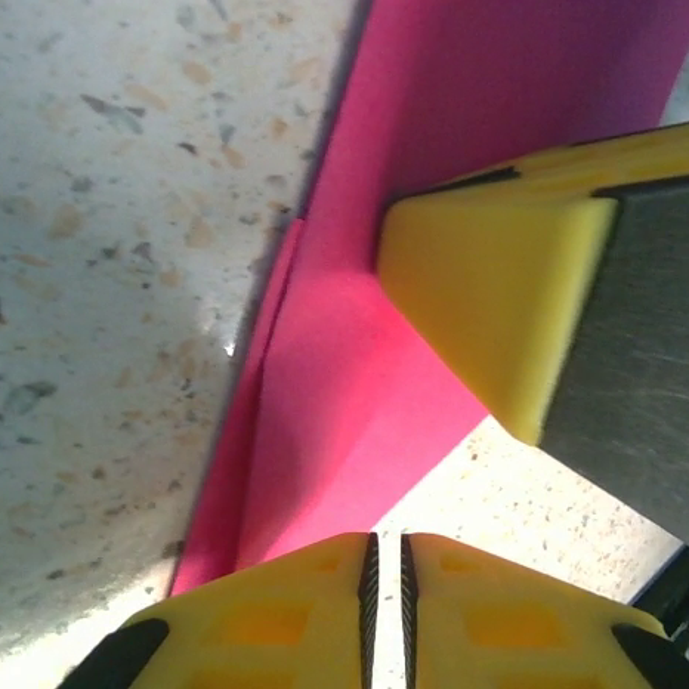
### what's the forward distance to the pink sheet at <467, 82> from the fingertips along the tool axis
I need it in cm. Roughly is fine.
4 centimetres

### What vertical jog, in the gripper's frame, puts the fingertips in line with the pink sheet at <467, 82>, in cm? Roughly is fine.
up by 7 centimetres

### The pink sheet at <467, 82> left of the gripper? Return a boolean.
false

